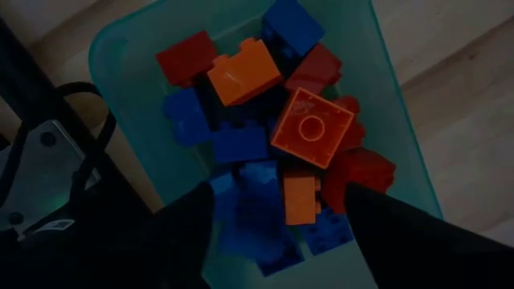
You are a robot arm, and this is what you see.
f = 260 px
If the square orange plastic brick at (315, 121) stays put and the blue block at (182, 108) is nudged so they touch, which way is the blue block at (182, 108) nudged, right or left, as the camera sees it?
Right
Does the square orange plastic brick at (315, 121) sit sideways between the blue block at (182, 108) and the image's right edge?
Yes
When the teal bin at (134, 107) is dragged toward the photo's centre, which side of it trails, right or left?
Left
